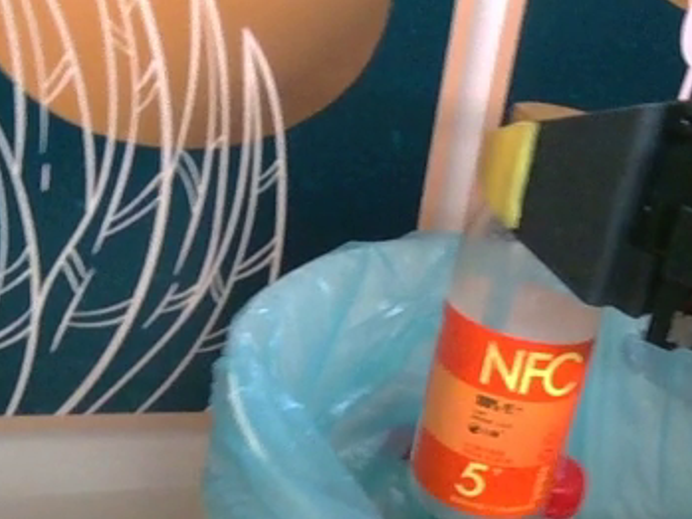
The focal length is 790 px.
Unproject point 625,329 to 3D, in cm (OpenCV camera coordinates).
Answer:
(15.5, 3.9, 42.0)

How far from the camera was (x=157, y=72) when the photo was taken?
1.516ft

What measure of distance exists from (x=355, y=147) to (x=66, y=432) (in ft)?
0.922

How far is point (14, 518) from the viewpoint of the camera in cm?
58.3

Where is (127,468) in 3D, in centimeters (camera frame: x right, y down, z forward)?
(-15.6, 15.2, 58.0)

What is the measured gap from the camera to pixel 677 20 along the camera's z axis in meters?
0.494

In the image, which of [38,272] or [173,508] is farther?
[173,508]

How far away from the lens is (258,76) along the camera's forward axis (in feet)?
1.547

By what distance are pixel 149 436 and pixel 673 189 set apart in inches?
17.99

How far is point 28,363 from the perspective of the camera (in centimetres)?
53.0

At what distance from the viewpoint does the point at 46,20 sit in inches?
17.40

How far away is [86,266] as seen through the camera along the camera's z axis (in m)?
0.507

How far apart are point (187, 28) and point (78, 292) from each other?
0.588 ft

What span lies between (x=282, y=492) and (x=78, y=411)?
35.4 centimetres

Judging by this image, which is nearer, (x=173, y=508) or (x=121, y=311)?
(x=121, y=311)

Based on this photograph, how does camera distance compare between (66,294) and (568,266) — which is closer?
(568,266)

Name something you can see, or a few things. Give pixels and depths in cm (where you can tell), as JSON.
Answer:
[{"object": "red cap", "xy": [562, 492]}, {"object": "blue bag", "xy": [304, 472], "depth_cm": 25.2}, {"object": "orange-labelled bottle", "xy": [502, 393], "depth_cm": 26.8}]

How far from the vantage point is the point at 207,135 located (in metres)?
0.483
